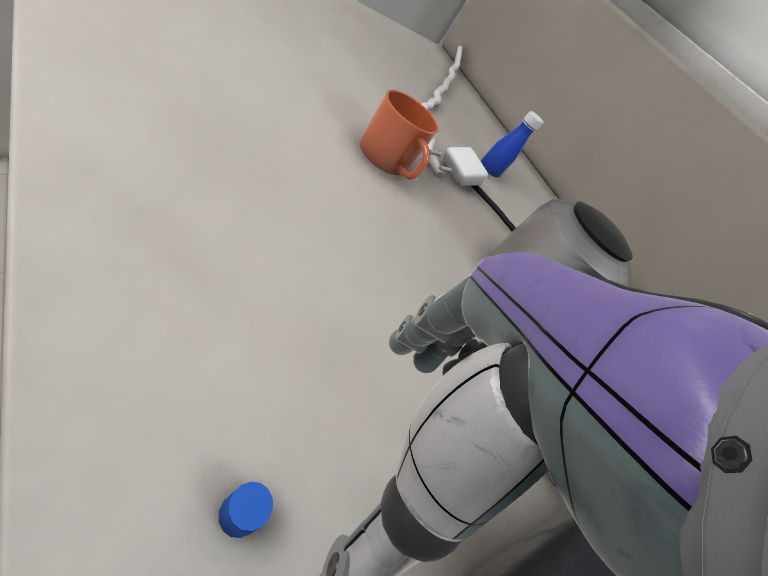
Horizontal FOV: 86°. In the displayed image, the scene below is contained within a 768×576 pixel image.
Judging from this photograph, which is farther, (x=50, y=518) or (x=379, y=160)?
(x=379, y=160)

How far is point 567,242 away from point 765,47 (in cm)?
72.6

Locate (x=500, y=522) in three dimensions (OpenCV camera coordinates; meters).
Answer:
(0.100, 0.201, 0.352)

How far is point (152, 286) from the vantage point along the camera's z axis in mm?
308

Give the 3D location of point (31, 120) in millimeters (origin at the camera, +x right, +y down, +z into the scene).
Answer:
(-288, -137, 336)

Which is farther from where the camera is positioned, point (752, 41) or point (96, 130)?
point (752, 41)

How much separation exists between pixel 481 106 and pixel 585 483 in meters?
1.18

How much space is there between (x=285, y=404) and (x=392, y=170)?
0.40 m

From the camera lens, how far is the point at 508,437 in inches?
3.25

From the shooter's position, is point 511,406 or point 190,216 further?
point 190,216

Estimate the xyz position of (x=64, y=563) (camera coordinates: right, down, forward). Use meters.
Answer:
(-0.156, 0.134, 0.201)

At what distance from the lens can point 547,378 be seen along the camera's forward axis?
0.07 meters

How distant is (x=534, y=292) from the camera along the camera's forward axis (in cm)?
9.5

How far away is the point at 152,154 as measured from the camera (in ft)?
1.26

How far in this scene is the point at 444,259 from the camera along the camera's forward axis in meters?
0.55

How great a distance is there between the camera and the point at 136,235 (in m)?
0.33

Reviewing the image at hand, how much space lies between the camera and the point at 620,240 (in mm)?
520

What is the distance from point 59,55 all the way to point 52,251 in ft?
0.79

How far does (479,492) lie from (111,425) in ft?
0.80

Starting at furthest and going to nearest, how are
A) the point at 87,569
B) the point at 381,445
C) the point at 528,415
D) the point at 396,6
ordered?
the point at 396,6, the point at 381,445, the point at 87,569, the point at 528,415

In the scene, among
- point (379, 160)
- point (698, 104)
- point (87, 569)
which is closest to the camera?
point (87, 569)

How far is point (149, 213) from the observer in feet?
1.13

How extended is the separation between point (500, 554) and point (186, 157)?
444 mm
